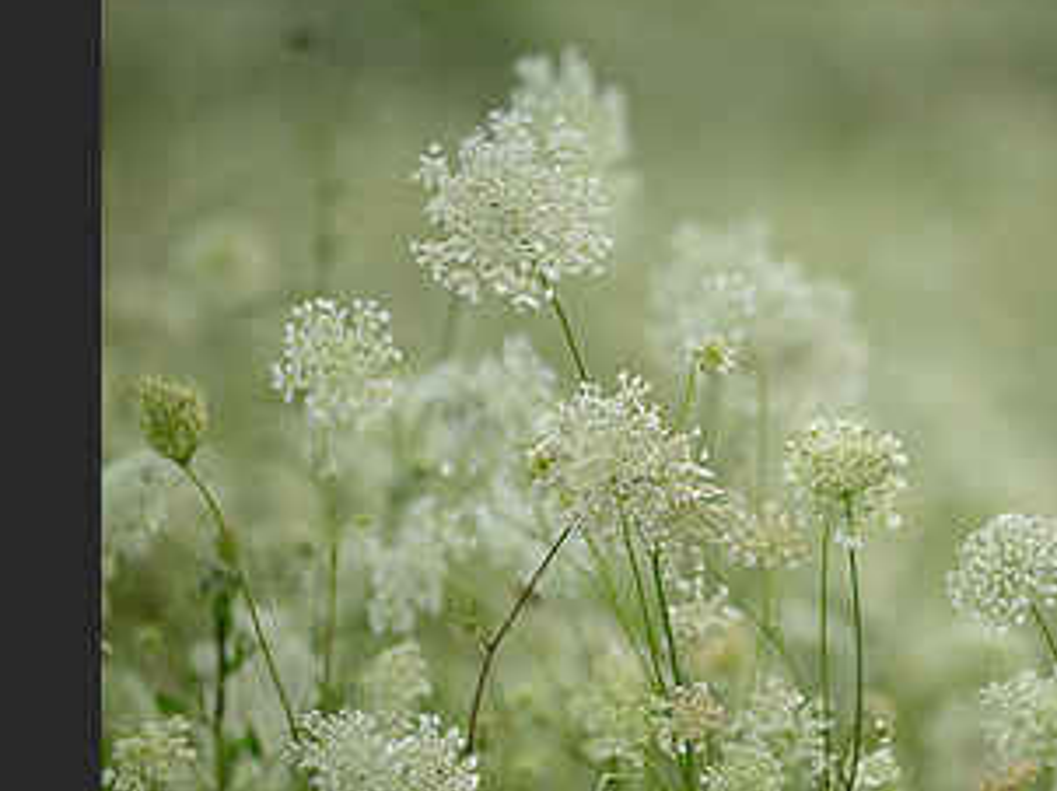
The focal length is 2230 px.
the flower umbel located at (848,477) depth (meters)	0.884
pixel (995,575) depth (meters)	0.902
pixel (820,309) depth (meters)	1.184
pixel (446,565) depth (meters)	1.066
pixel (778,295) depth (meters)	1.165
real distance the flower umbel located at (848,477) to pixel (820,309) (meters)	0.314
